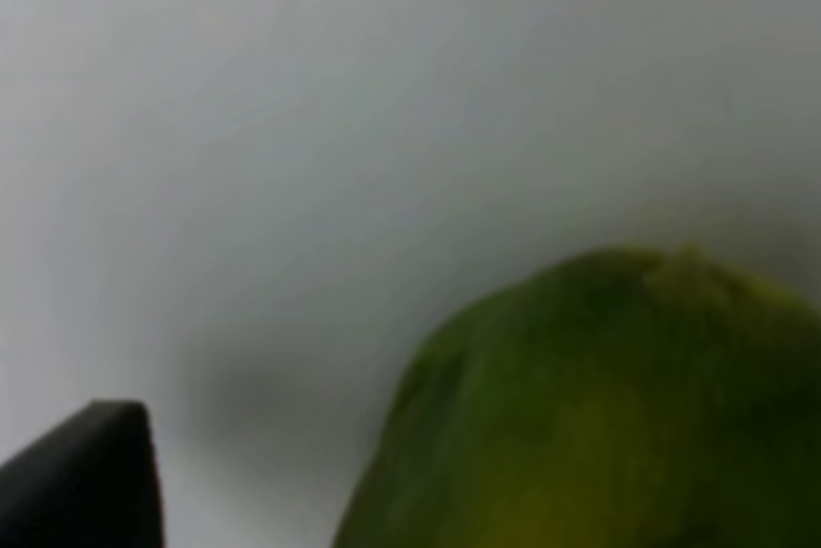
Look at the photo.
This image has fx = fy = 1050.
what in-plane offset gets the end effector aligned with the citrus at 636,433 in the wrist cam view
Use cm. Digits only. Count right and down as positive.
(0.5, -1.9)
